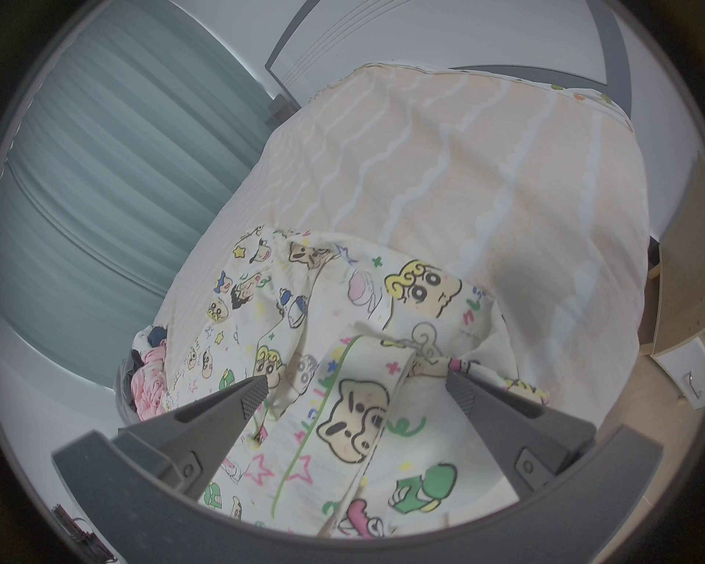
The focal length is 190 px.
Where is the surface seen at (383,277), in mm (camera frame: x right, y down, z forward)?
(21, -3, 127)

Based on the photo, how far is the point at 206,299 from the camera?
392 mm

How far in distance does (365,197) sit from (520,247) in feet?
0.535

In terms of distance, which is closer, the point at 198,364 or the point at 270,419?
the point at 270,419

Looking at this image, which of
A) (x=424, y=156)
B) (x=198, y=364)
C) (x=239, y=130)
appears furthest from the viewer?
(x=239, y=130)

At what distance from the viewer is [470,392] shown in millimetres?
66

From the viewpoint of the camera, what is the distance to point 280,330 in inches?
7.29

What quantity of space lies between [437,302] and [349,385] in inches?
2.94

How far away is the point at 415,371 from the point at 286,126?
74.7cm

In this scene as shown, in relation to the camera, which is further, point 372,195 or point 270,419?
point 372,195

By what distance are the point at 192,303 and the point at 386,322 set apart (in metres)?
0.601

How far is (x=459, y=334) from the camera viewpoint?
0.326 ft

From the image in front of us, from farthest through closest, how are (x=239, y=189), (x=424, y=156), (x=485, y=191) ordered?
(x=239, y=189) → (x=424, y=156) → (x=485, y=191)

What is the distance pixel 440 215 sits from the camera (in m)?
0.146

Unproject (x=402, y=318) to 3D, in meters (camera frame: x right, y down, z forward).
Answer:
(0.034, 0.024, 0.124)

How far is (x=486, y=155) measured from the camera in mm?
130

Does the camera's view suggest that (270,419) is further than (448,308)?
Yes

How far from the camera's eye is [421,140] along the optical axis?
0.187 m

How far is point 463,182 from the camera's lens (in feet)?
0.471

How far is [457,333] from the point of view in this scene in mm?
100

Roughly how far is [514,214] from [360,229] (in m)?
0.144

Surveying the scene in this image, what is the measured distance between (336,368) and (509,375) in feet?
0.345

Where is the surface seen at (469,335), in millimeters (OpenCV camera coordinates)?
(68, 31, 98)
